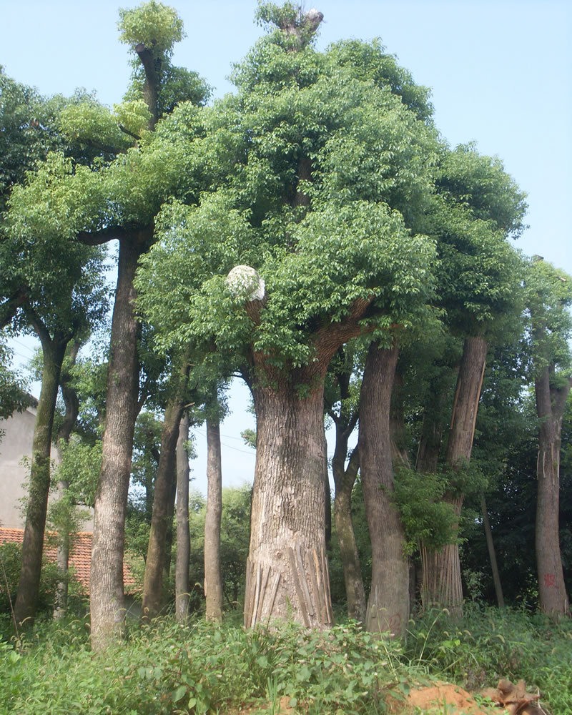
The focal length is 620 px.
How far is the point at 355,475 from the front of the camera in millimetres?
15211

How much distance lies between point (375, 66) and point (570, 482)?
13.2m

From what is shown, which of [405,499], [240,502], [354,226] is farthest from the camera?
[240,502]

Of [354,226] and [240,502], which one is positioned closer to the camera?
[354,226]

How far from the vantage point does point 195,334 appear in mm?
8664

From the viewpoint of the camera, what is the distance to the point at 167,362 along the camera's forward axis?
1210 cm

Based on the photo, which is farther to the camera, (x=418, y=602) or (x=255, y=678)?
(x=418, y=602)

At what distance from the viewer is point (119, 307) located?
452 inches

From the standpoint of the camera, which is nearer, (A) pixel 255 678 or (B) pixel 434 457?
(A) pixel 255 678

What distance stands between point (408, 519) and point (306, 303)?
4342mm

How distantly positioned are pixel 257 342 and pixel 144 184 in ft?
14.7

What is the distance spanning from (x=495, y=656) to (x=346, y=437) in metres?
9.24

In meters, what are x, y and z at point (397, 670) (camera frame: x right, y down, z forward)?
(0.99, 2.78, 5.47)

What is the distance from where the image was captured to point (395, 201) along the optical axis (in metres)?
10.2

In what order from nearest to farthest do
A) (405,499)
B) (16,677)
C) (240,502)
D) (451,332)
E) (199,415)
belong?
(16,677), (405,499), (451,332), (199,415), (240,502)

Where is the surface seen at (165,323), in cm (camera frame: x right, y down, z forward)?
(-180, -51, 920)

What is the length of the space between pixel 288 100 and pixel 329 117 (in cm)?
72

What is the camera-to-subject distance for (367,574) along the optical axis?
1794cm

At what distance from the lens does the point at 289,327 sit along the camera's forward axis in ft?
27.5

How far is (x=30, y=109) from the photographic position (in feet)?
41.4

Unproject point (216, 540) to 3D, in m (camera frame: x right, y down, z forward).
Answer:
(-1.78, 4.69, 15.74)

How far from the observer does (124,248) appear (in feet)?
39.5

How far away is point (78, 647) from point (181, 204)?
6785 millimetres
